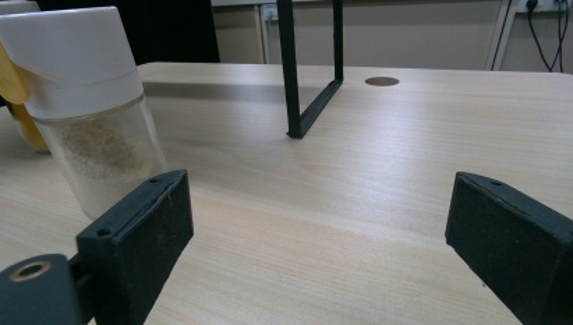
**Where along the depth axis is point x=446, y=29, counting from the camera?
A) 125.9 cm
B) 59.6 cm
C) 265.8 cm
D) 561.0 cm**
A)

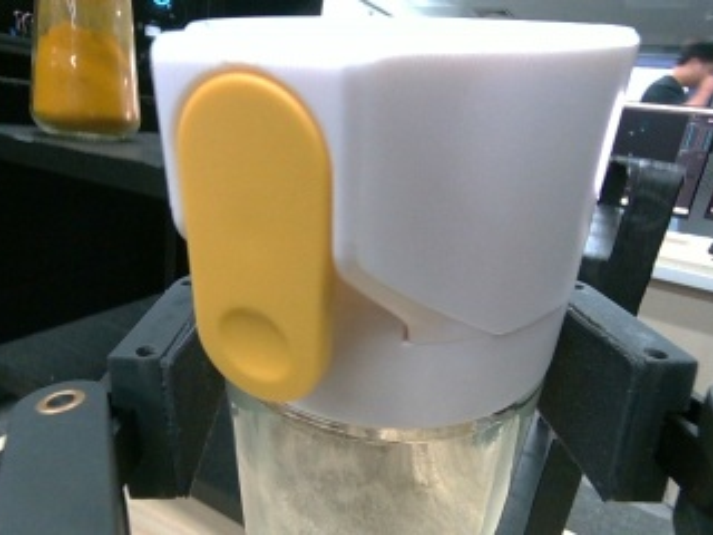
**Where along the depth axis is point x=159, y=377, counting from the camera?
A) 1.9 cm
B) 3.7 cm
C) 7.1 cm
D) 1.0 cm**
C)

